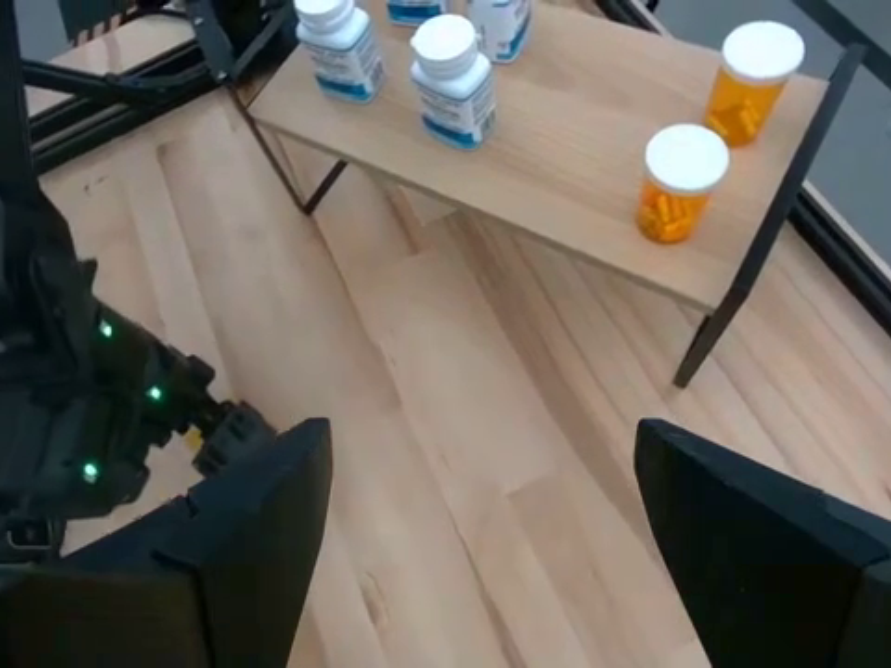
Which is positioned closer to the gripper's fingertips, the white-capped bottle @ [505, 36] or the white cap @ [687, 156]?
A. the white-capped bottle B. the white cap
B
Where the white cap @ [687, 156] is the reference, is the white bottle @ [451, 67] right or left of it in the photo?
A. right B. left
B
